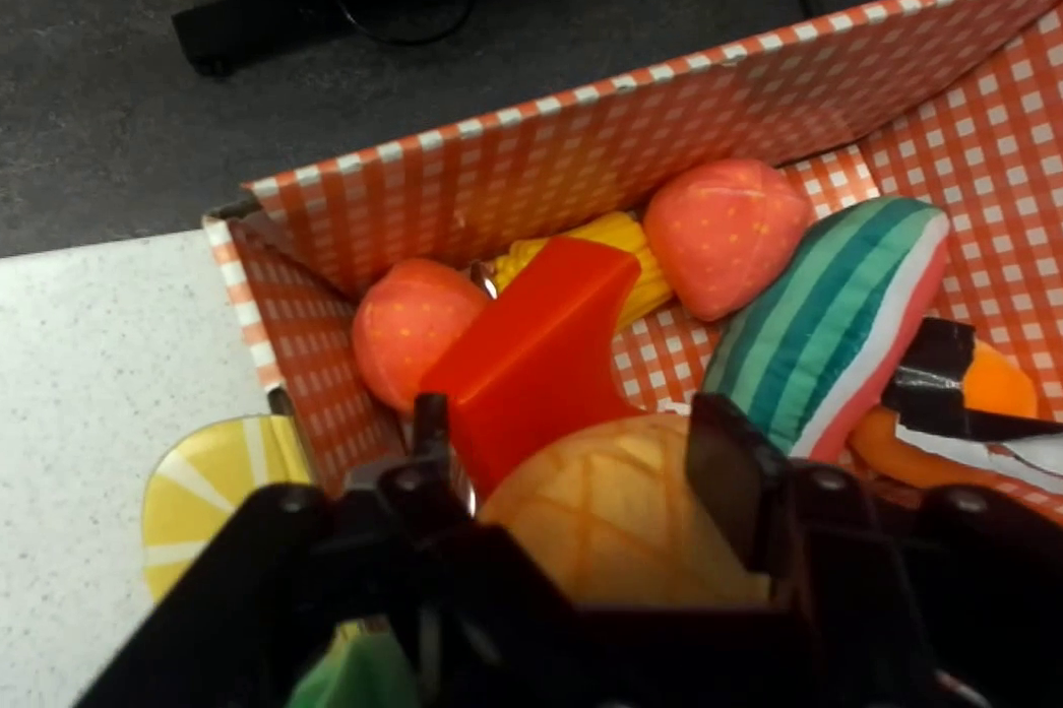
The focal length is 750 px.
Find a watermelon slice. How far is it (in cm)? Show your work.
Location: (839, 312)
Endpoints: (784, 273), (898, 358)
Size in pixels = sqrt((898 - 784)**2 + (358 - 273)**2) = 142 px
Real size ~ 4.4 cm
Depth = focal length * real size / size in pixels = 750 * 4.4 / 142 = 23.2 cm
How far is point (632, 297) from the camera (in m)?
0.27
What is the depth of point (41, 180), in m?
1.11
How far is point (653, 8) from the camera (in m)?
1.23
